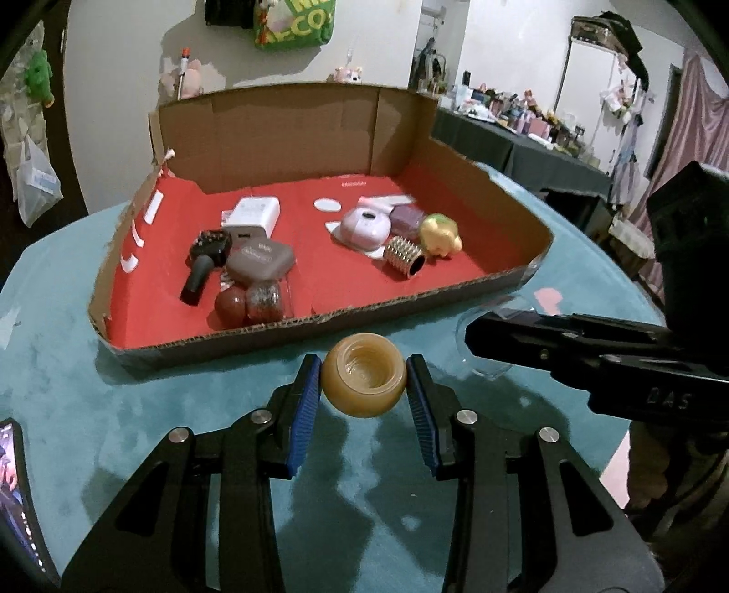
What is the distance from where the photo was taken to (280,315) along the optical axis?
18.1 cm

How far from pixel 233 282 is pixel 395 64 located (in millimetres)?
1407

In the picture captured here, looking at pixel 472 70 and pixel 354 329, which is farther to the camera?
pixel 472 70

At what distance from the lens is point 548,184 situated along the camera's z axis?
40.63 inches

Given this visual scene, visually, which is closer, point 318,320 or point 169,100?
point 318,320

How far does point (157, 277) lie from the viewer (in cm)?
18.3

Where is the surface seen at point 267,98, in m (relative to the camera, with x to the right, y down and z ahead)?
(-0.112, -0.228, 0.262)

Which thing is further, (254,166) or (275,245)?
(254,166)

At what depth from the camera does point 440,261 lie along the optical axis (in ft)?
0.871

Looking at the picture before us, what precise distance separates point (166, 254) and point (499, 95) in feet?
5.809

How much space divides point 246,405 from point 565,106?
252.2 cm

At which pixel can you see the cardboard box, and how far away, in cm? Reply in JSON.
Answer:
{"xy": [292, 123], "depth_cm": 29.8}

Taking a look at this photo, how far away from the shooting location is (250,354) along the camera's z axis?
0.569ft

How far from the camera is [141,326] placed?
0.488 ft

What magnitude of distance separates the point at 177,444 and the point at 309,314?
0.145 metres

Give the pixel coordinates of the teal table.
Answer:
(69, 388)

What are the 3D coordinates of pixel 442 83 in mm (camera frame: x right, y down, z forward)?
(422, -1093, 1143)

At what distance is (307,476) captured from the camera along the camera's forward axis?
0.411 ft

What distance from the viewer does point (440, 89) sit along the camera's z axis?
116.3 cm
